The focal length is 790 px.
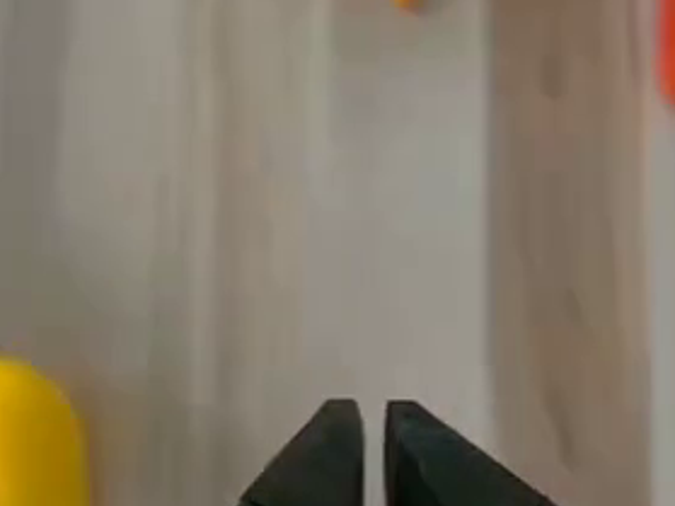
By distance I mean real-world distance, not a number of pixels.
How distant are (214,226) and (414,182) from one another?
0.055m

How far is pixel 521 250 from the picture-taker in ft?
0.695

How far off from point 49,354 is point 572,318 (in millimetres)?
137

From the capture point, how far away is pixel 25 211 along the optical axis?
0.681 ft

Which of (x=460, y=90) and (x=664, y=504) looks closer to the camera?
(x=664, y=504)

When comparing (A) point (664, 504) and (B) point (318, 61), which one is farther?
(B) point (318, 61)

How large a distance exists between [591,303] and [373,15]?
3.91 inches

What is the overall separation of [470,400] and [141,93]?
0.121 metres

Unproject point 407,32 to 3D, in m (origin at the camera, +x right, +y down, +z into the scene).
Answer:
(0.019, -0.061, 0.224)

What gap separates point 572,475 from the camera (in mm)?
199

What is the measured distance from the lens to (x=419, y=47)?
22.3cm

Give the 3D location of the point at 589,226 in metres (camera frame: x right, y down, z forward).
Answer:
(0.067, -0.007, 0.214)

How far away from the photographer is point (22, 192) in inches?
8.22

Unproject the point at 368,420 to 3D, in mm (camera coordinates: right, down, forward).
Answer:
(4, 21, 96)

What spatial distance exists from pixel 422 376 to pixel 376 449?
0.023 metres

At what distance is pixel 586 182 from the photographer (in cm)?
21.7

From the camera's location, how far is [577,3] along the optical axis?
0.750 feet

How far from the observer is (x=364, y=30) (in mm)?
224

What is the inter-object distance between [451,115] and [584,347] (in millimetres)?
72

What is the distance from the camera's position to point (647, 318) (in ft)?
0.686

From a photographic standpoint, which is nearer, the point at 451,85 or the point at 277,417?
the point at 277,417
